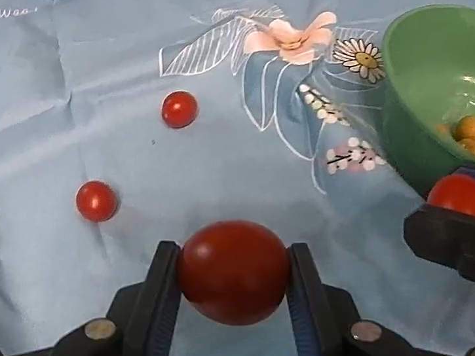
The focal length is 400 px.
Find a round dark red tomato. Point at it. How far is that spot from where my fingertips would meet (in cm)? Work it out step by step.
Where the fingertips would meet: at (238, 258), depth: about 13.1 cm
Round dark red tomato: at (231, 264), depth: about 10.2 cm
Forward = object depth - fingertip depth = 10.2 - 13.1 = -2.9 cm
Right of the fingertips: about -0.2 cm
Down from the fingertips: about -0.6 cm
Total distance = sqrt(forward^2 + right^2 + down^2) = sqrt((-2.9)^2 + (-0.2)^2 + (-0.6)^2) = 3.0 cm
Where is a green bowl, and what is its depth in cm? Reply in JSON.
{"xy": [453, 63], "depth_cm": 32.6}
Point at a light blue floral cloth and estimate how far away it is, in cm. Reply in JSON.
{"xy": [27, 63], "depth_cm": 34.2}
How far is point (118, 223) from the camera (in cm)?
26.8
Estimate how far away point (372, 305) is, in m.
0.21
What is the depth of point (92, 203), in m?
0.26
